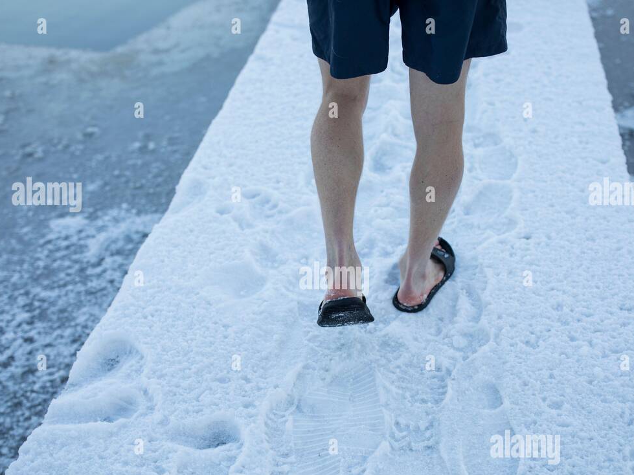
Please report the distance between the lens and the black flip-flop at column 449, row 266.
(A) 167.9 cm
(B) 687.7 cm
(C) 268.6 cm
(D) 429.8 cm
A
